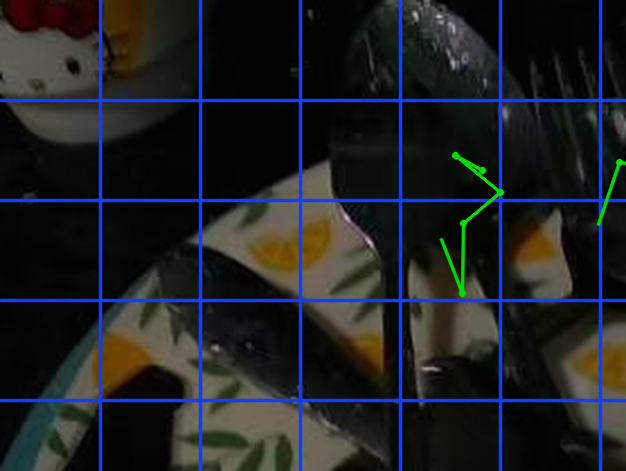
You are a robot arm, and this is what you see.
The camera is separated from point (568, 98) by 208mm.
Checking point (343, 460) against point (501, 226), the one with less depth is point (343, 460).
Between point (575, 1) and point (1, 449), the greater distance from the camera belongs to point (575, 1).
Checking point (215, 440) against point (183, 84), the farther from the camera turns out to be point (183, 84).
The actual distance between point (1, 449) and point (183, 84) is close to 129mm.
